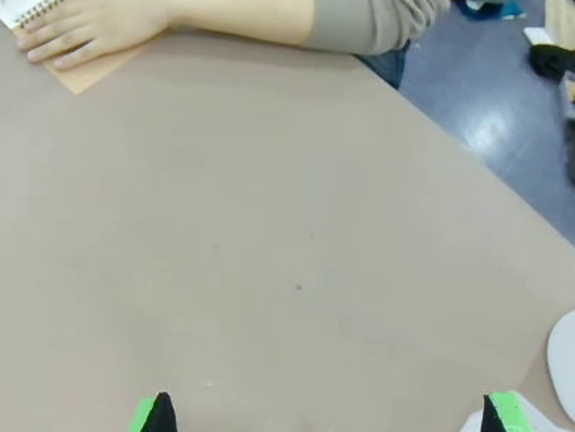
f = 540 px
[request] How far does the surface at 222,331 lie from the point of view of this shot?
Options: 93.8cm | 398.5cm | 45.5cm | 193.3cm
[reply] 45.5cm
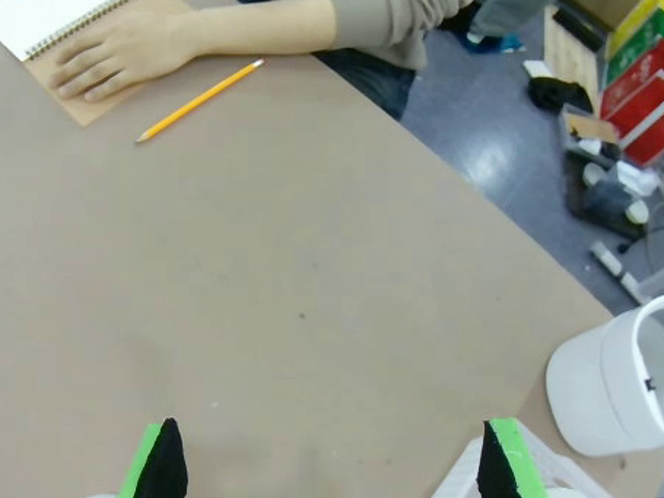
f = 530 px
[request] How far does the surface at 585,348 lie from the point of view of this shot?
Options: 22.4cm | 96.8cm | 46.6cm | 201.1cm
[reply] 46.6cm
